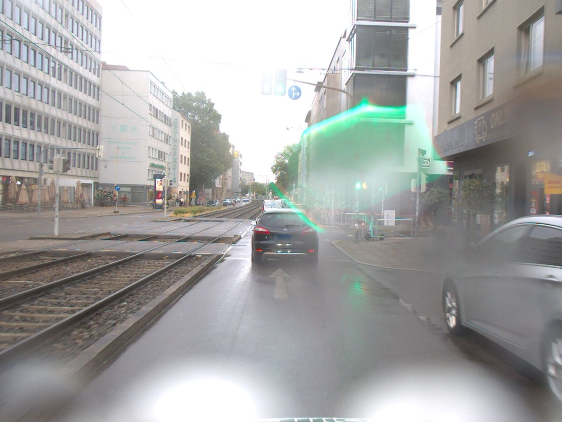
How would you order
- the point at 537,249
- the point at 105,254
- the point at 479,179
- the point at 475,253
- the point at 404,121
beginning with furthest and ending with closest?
the point at 404,121 > the point at 479,179 > the point at 105,254 > the point at 475,253 > the point at 537,249

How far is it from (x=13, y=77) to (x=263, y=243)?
2092 inches

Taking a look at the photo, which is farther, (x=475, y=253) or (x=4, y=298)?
(x=4, y=298)

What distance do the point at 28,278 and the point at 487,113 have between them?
13825mm

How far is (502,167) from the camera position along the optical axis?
745 inches

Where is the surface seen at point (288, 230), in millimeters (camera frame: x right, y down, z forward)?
(187, 475, 14194)

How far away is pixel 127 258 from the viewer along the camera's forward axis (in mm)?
16200

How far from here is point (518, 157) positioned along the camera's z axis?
16988 millimetres

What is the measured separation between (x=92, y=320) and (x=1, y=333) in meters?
1.20

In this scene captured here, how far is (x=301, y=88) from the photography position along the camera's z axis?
23598 mm

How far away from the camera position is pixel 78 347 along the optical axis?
598cm

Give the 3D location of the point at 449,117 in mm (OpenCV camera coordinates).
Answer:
(6941, -3642, 23120)

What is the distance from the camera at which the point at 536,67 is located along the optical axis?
48.9 feet

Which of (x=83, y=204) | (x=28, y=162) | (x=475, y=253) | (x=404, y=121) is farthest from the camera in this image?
(x=83, y=204)

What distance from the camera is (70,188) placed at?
72489mm

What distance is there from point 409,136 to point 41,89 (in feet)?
148

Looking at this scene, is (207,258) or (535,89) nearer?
(535,89)

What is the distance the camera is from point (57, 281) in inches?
443

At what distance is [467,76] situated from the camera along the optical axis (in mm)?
20670

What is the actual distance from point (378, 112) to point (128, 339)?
36643 mm

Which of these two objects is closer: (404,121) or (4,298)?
(4,298)

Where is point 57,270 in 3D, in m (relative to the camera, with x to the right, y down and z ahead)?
(-5.38, 1.36, 13.79)

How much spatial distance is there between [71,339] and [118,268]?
27.0 ft
